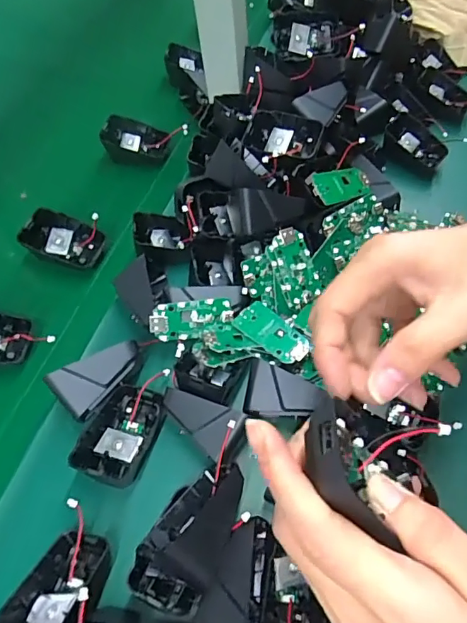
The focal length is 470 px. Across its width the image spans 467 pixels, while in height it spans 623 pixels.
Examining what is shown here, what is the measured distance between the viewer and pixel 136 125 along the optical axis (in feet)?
1.75

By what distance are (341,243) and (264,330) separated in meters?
0.11

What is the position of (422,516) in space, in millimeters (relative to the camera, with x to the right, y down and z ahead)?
(68, 72, 168)

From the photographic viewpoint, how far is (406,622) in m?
0.15

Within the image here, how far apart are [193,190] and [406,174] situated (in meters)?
0.24

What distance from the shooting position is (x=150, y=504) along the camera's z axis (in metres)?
0.38

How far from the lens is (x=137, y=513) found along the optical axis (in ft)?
1.22

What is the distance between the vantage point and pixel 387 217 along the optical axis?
42.8 centimetres

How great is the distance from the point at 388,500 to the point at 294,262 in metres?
0.25

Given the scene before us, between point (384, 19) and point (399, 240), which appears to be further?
point (384, 19)

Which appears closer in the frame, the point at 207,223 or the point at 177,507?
the point at 177,507

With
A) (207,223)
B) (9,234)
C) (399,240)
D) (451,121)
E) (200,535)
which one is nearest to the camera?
(399,240)

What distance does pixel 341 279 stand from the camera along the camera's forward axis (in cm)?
20.9

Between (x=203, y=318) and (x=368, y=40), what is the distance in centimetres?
35.2

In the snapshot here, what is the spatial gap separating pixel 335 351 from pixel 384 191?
11.00 inches

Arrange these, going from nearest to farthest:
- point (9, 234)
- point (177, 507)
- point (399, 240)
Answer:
point (399, 240)
point (177, 507)
point (9, 234)

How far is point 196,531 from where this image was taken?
11.38 inches

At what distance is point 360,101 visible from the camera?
1.656 feet

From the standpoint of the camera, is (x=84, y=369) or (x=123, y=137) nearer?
(x=84, y=369)

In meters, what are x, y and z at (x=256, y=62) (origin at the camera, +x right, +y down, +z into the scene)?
(0.024, -0.254, 0.455)

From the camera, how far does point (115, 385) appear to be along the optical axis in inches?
14.85

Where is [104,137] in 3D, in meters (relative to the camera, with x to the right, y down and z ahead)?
(-0.135, -0.188, 0.508)

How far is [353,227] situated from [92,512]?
1.005 ft
